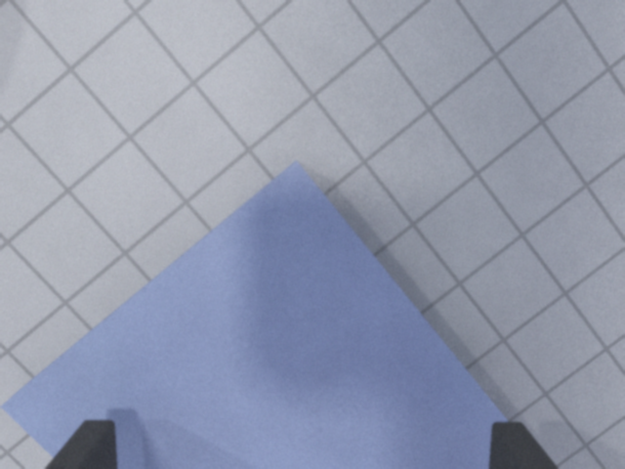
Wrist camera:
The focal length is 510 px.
Tell me the horizontal and vertical moves to align the end effector with the tile. Measure in cm. Number only. Count right and down as positive.
Answer: [-0.8, -1.4]
What move do the gripper fingers need, in their own frame, to reach the surface at [301, 133]? Measure in cm. Number only. Use signs: + is right and down and forward.
Answer: [-0.1, -6.1, +1.8]
Camera-to-surface at [377, 25] range? Measure in cm. Number only.
Answer: 10.4
How far left or right of the fingertips is the surface at [377, 25]? Measure in cm. Number only. Count right as positive.
Answer: +1.5
Need to know: does aligning with the surface at [571, 405] require a leftward move of the jaws?
Answer: no
Is the surface at [377, 25] higher or lower than the gripper's aim point in the wrist camera, and by what distance? Measure in cm. Number only. Positive means down.
Answer: -8.3
What depth does the camera see the tile at? Measure in cm. Number only.
Answer: 10.7
